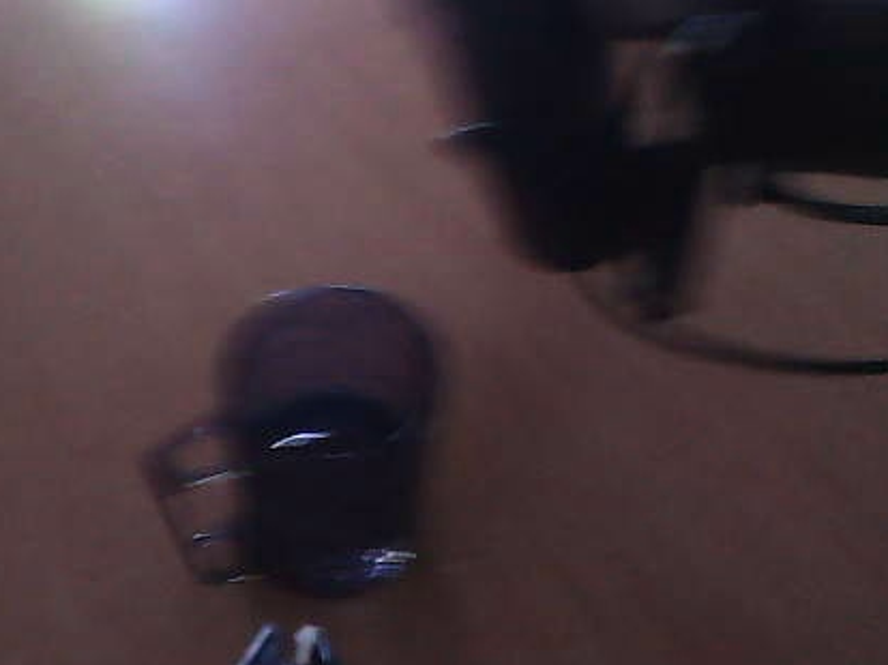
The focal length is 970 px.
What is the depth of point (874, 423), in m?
0.447
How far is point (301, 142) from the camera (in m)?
0.559
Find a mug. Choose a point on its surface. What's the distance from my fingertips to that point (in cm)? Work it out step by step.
Where the fingertips would meet: pixel (295, 654), depth ≈ 21.8 cm
Mug: pixel (318, 421), depth ≈ 34.9 cm
Ahead = object depth − fingertip depth = 34.9 − 21.8 = 13.1 cm
Right of the fingertips ≈ -0.3 cm
Down from the fingertips ≈ -3.3 cm
Total distance = √(ahead² + right² + down²) = √(13.1² + (-0.3)² + (-3.3)²) = 13.5 cm
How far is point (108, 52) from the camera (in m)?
0.601
